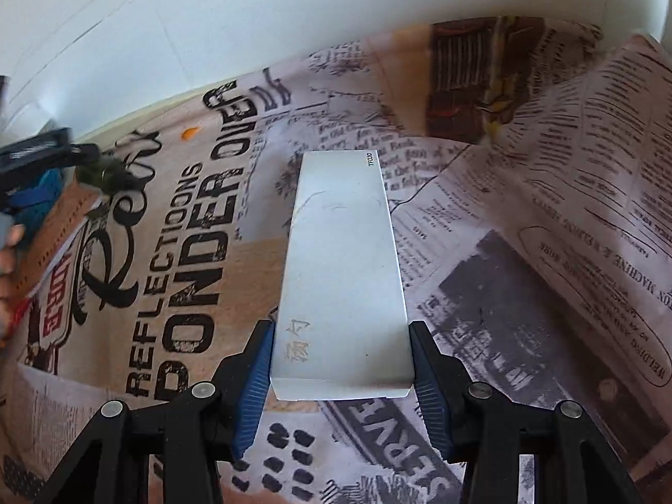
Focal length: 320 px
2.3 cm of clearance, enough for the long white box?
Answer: No
